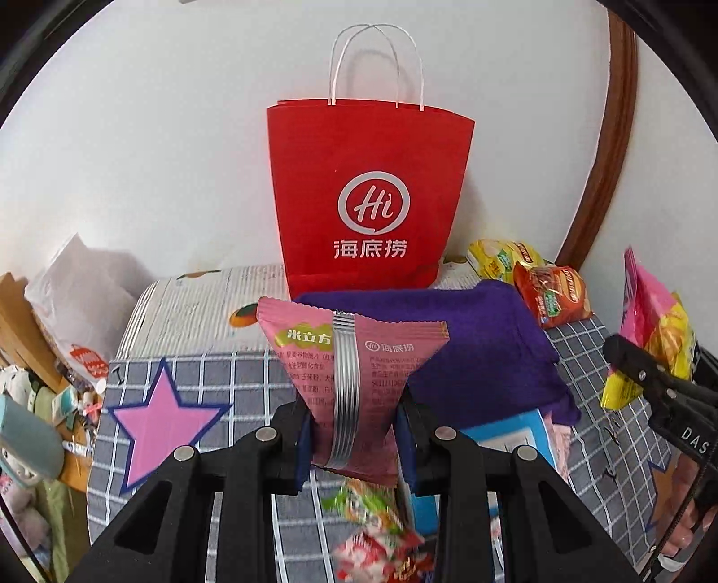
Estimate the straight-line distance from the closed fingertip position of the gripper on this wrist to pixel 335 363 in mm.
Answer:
41

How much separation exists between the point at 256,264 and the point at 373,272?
0.718 ft

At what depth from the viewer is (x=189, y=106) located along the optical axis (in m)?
0.25

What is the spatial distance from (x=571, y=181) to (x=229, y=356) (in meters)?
0.76

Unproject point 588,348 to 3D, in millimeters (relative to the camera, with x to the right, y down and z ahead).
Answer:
(424, 68, 358)

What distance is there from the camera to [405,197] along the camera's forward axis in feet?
0.98

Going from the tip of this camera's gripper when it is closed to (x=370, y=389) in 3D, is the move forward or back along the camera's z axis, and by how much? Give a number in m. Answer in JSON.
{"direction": "back", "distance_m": 0.038}

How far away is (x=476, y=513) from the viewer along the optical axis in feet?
0.14

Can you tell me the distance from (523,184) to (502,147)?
0.10 metres

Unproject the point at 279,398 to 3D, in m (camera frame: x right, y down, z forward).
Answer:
(-0.084, 0.099, 0.295)

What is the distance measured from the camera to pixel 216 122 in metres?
0.28

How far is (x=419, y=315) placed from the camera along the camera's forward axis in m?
0.38

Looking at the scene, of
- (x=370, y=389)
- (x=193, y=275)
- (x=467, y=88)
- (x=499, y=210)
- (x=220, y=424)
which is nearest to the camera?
(x=370, y=389)

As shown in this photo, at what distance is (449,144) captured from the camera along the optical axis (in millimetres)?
253

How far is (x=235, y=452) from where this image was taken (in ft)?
0.21

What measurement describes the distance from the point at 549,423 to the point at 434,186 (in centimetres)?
30.4

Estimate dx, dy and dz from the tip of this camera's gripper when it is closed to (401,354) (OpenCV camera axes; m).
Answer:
(0.019, -0.018, -0.027)

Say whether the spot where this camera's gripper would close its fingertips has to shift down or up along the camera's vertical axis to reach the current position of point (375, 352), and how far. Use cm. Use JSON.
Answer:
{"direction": "up", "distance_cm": 2.0}

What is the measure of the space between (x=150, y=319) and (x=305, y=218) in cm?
30.5

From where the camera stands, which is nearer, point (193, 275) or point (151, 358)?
point (151, 358)

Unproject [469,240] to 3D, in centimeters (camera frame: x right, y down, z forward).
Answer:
(23.5, -14.5, 51.4)

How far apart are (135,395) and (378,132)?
0.43 meters

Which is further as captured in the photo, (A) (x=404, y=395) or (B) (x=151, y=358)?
(B) (x=151, y=358)

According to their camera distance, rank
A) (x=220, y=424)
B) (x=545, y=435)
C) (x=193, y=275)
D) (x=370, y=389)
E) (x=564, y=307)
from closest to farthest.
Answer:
(x=370, y=389) < (x=545, y=435) < (x=220, y=424) < (x=564, y=307) < (x=193, y=275)

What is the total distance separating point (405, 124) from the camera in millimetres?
234

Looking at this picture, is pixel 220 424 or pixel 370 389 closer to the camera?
pixel 370 389

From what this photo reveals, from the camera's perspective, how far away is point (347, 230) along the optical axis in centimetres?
32.7
